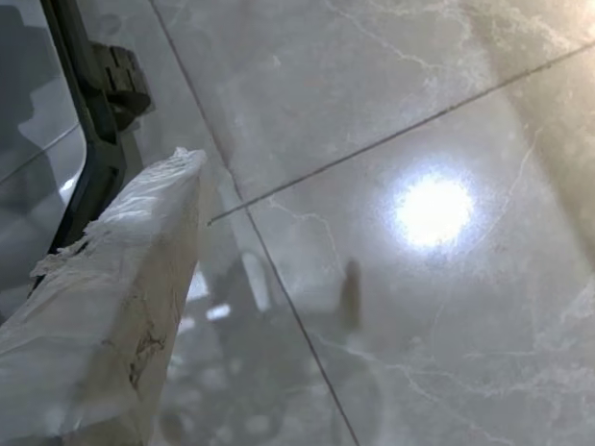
Input: depth from camera for point <226, 433>
Output: Looks like 74.2 cm.
Input: How far is point <266, 214> from me, looking through this camera?
Output: Somewhere near 74.6 cm.
Input: How far is point <102, 50> from me, looking through this camera?
Output: Estimated at 66.4 cm.
Input: Find which of point <316, 59> and point <68, 324> lies farther from the camera.
Output: The more distant is point <316, 59>.
Input: Depth of point <285, 172> from the viewer?
Output: Roughly 74.5 cm.
Input: What's the z-distance of point <590, 136> from the camera?
Output: It's about 70.6 cm away.
Input: I need the actual distance from point <316, 59> to point <590, 136>, not the on-screen one.
Output: 34.4 cm or so.
